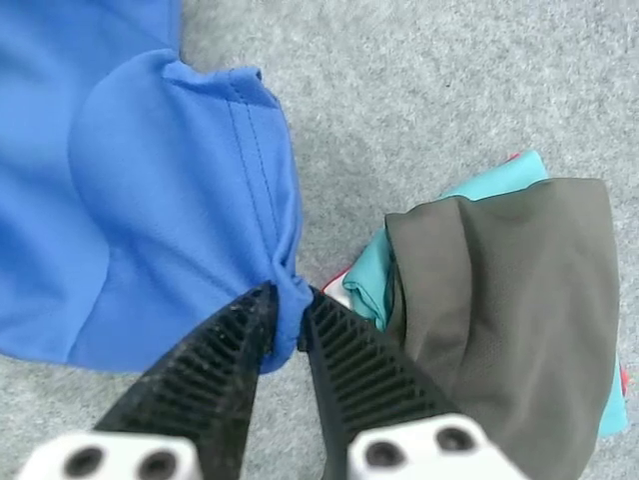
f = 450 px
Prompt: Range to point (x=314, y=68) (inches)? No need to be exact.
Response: roughly 9 inches

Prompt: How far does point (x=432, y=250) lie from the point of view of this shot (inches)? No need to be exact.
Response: roughly 8 inches

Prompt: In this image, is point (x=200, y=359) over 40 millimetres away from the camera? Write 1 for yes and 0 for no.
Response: 1

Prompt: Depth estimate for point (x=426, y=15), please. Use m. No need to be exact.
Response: roughly 0.25 metres

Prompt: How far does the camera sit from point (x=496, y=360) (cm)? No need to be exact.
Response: roughly 20 centimetres

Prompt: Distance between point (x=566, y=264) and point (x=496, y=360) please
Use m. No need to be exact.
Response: roughly 0.06 metres

